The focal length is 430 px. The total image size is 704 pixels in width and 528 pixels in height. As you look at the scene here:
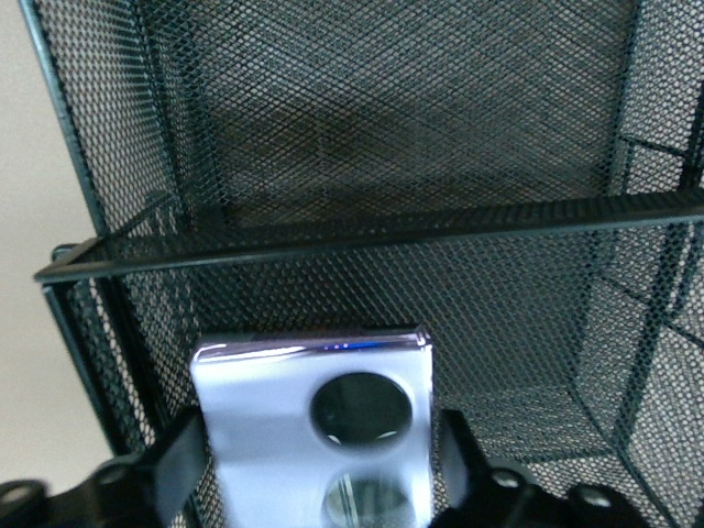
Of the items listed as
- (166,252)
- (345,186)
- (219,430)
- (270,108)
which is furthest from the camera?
(345,186)

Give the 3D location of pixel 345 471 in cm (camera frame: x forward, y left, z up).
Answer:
(13.9, 0.3, -6.7)

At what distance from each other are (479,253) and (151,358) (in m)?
0.203

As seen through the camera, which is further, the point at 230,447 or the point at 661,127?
the point at 661,127

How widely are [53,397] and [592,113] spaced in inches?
15.84

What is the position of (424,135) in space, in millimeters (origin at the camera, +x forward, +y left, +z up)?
(247, -40, 76)

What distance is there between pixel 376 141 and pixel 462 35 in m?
0.072

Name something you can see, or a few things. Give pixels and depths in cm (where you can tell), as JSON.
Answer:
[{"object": "lensed phone", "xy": [314, 441], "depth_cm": 13.7}, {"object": "mesh rack", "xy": [363, 231]}]

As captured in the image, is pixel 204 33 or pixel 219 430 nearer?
pixel 219 430

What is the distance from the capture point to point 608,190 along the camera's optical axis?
26.7cm

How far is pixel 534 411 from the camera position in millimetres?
325

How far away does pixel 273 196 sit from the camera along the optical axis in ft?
0.834

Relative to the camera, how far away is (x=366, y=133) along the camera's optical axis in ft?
0.802

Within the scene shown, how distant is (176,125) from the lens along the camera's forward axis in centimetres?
21.6

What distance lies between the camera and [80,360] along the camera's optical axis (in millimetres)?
119

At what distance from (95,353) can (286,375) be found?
57 mm

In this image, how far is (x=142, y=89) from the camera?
0.554 ft

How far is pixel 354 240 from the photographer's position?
0.110m
